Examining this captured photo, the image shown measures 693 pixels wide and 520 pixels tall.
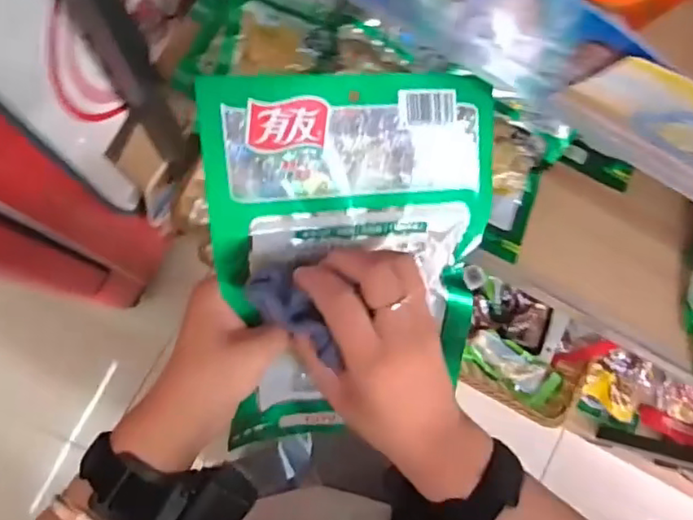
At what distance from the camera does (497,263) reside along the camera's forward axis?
644 millimetres

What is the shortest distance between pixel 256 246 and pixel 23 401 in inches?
87.17

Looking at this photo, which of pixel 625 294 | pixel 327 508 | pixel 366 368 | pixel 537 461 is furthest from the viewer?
pixel 537 461

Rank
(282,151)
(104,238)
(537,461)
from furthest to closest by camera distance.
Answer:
(537,461)
(104,238)
(282,151)

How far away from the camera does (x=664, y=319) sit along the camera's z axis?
680 mm

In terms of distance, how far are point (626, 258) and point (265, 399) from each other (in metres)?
0.48

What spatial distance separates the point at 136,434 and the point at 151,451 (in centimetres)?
1.3

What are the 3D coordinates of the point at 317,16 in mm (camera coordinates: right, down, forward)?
(-30, -254, 647)

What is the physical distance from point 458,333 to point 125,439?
233 mm

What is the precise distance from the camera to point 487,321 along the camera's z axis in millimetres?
964

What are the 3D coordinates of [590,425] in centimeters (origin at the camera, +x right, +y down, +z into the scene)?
(52.0, 35.2, 130.2)

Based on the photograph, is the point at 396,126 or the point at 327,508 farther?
the point at 327,508

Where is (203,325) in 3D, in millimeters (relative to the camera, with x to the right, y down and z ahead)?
(-84, 39, 367)

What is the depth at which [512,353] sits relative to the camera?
94.6cm

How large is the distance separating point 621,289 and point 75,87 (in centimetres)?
62.9

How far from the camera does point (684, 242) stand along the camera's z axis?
2.212 feet

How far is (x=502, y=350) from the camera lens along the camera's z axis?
94.5 centimetres

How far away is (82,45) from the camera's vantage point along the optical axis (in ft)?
1.92

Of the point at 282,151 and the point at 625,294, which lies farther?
the point at 625,294

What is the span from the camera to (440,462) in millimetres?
353

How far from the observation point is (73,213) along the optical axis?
907 millimetres

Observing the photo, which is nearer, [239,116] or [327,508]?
[239,116]

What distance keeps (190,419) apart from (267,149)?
163mm
